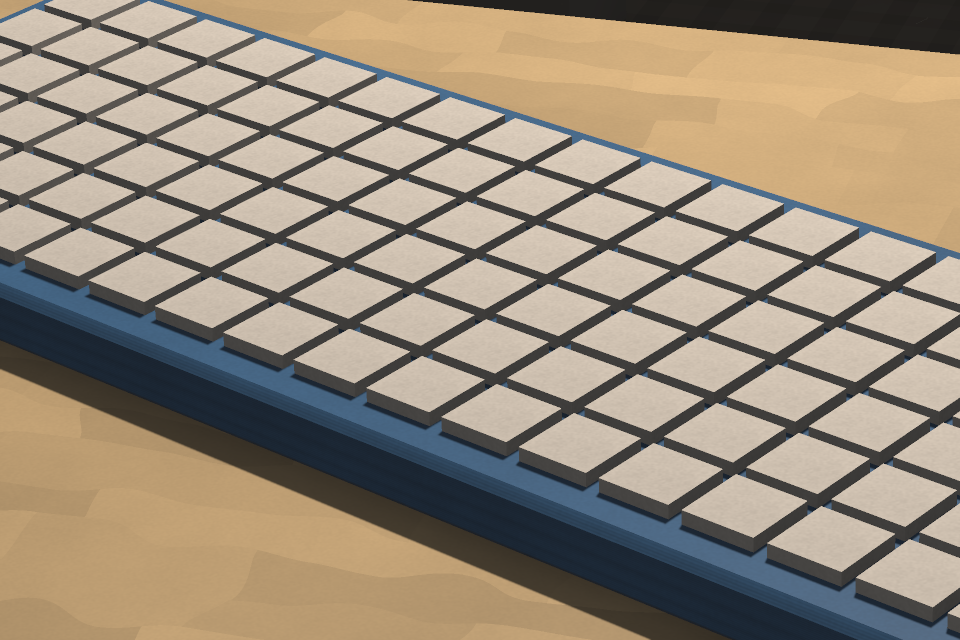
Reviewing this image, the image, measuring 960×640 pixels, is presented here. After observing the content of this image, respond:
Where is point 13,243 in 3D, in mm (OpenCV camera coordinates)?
(-96, -16, 771)

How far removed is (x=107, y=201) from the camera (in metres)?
0.788

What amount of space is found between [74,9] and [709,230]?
0.193m

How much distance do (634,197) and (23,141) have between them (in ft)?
0.452

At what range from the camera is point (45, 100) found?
836 mm

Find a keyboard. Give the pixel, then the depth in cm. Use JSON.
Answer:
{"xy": [491, 319], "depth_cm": 73.9}

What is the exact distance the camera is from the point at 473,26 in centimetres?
90.7

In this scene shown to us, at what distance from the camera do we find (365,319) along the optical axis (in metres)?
0.740

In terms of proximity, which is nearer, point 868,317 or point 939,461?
point 939,461

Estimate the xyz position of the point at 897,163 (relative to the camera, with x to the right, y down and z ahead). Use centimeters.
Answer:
(9.3, -3.5, 82.8)

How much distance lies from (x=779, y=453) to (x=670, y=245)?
0.088 meters

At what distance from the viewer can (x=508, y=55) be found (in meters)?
0.890

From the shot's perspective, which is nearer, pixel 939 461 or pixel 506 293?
pixel 939 461

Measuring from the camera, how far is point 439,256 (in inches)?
29.85

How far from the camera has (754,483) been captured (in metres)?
0.672

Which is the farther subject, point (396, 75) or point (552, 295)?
point (396, 75)

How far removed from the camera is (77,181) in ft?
2.615
